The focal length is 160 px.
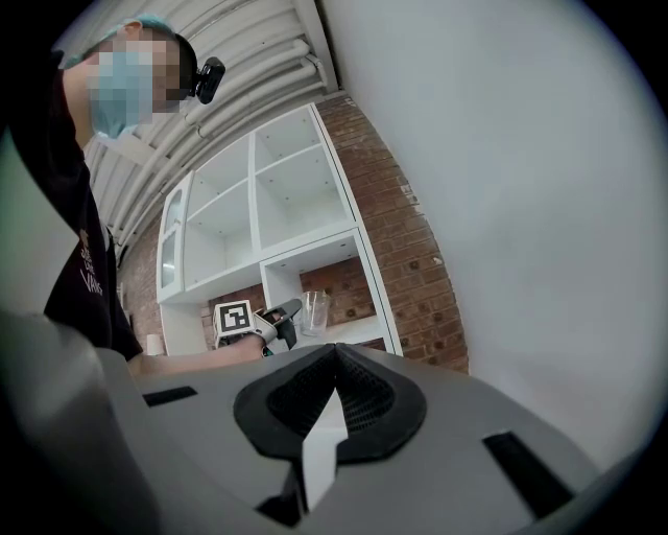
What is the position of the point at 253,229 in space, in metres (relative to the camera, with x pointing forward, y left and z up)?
(0.449, 0.253, 0.114)

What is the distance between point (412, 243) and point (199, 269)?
3.147 feet

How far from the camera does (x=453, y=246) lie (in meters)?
0.507

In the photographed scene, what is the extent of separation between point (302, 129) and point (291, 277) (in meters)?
0.700

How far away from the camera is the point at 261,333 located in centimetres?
25.6

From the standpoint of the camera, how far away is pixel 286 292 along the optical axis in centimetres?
50.3

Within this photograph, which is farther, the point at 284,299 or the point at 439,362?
the point at 439,362

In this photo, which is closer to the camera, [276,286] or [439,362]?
[276,286]

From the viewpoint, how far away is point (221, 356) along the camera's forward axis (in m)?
0.211

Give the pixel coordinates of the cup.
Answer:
(313, 310)

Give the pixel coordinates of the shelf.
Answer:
(354, 330)

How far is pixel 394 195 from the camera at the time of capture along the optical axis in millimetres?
691

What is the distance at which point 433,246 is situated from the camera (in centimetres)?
61.9

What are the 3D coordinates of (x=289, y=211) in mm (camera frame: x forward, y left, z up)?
(709, 216, 259)

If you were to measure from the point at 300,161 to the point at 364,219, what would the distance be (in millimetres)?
371

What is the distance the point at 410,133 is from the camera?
1.589ft

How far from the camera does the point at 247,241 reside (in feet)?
2.446

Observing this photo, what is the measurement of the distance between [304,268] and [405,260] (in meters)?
0.418

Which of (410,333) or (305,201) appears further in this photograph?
(305,201)
